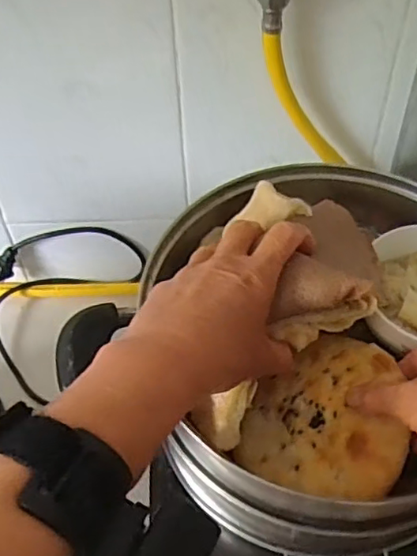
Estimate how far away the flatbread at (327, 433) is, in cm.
38.4
